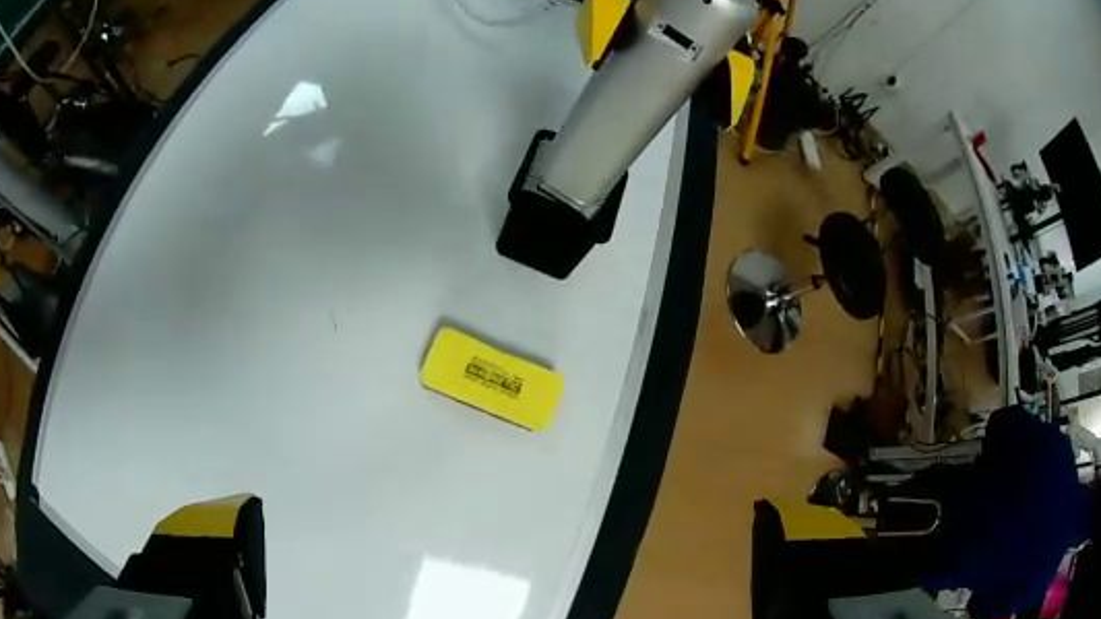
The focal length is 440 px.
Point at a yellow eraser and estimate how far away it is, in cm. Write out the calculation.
Position in the image: (467, 370)
Endpoints: (427, 353), (557, 407)
Size in the image = sqrt((557 - 427)**2 + (407 - 353)**2) = 141 px
True size ~ 11.0 cm
Distance = focal length * true size / size in the image = 440 * 11.0 / 141 = 34.3 cm
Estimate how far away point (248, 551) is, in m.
0.08
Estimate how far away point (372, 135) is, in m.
0.40
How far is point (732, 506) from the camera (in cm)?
118.4
